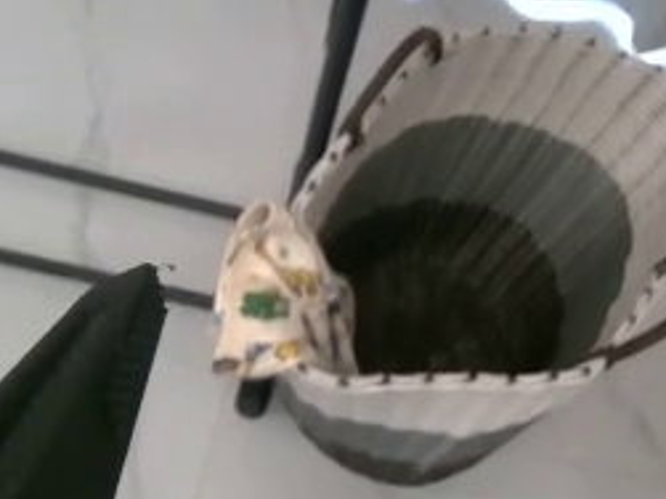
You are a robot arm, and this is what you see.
is the camera less than 600 mm away from the point at (558, 181)
No

Is the point at (202, 293) nearer than 3000 mm to the camera or not?
Yes

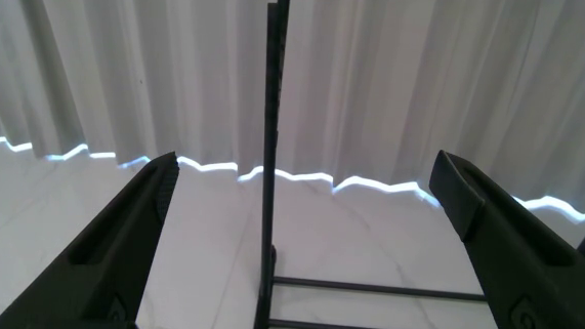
is the camera less than 640 mm away from the point at (216, 7)
No

Is the point at (163, 109) nearer than 700 mm to the camera or not?
No

